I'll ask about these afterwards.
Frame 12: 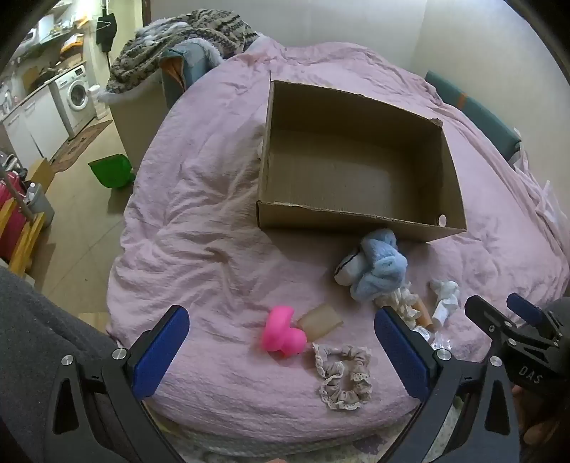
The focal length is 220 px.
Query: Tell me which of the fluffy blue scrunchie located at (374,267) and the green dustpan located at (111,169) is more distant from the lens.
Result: the green dustpan
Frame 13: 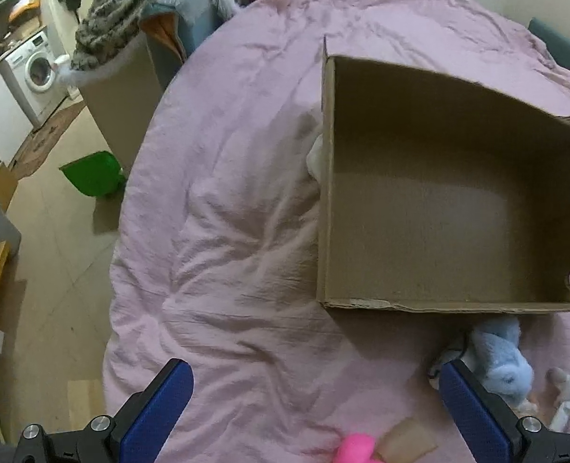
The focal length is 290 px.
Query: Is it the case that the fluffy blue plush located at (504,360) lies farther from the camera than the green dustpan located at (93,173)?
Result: nope
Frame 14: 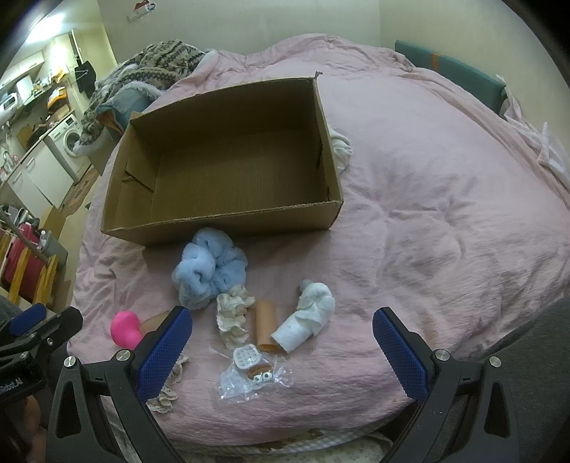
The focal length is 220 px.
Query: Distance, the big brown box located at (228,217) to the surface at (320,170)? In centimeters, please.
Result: ~15.5 centimetres
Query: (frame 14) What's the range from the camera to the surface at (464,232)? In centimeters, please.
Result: ~21.5 centimetres
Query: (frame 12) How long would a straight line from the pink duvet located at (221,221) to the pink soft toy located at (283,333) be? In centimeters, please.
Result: ~16.6 centimetres
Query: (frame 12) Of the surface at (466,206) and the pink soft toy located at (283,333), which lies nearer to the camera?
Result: the pink soft toy located at (283,333)
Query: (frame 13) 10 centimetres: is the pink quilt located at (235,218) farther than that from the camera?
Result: yep
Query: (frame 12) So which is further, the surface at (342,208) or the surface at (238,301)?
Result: the surface at (342,208)
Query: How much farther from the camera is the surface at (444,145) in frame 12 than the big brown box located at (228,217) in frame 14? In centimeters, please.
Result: 5.8 centimetres
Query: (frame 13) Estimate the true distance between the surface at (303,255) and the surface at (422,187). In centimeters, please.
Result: ~13.9 centimetres
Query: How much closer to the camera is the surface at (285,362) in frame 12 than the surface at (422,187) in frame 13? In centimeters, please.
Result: 7.8 centimetres
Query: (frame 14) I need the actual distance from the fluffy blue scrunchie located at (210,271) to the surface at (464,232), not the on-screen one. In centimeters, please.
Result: ~31.0 centimetres
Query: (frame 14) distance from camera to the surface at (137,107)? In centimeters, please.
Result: ~48.5 centimetres
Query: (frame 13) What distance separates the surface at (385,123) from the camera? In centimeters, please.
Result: ~26.8 centimetres
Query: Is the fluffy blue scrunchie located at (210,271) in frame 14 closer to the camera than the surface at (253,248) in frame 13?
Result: yep
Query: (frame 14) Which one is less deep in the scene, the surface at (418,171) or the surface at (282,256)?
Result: the surface at (282,256)
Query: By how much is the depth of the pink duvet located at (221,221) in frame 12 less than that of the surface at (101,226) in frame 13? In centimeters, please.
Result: 68.3 centimetres
